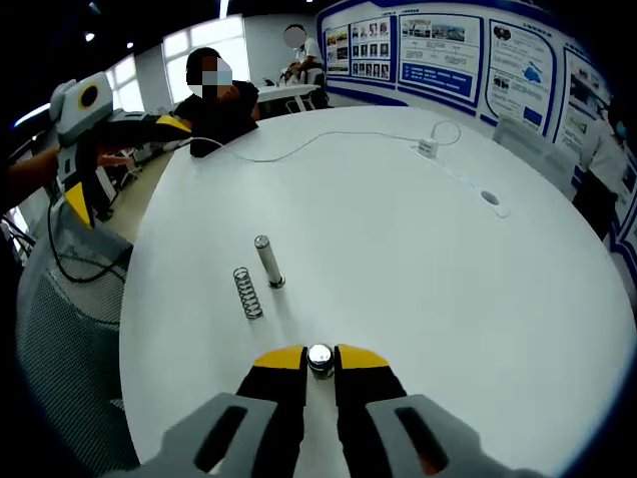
Compare the bare pin near (265, 260) with point (203, 166): which one is closer to the camera?
Going with the bare pin near (265, 260).
Give the depth of point (431, 393) relative to the camera.
I'd estimate 11.3 centimetres.
What depth would a depth sensor at the camera report for point (465, 332)?
Approximately 14.3 centimetres.
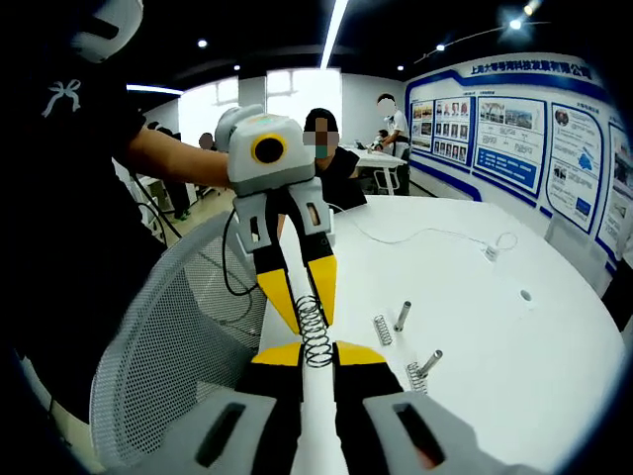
Compare point (452, 371) with point (471, 216): which one is closer to the camera?
Going with point (452, 371).
Give the depth of the pin near (402, 316) relative to the camera.
I'd estimate 28.1 centimetres.
What depth would a depth sensor at the camera report for point (334, 68)?
Approximately 337.3 centimetres.
